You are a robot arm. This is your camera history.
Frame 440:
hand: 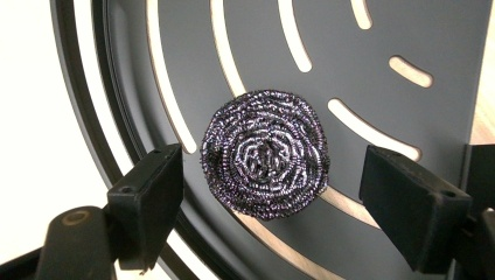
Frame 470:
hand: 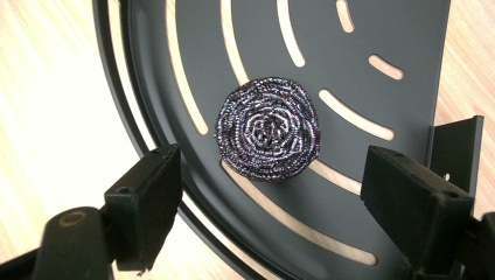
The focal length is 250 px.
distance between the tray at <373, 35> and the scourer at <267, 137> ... 4.3 in
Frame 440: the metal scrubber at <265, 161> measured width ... 2.2 in
